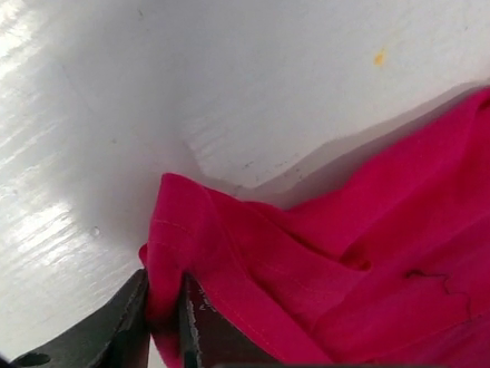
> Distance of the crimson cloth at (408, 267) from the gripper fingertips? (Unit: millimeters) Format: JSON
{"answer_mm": 98}
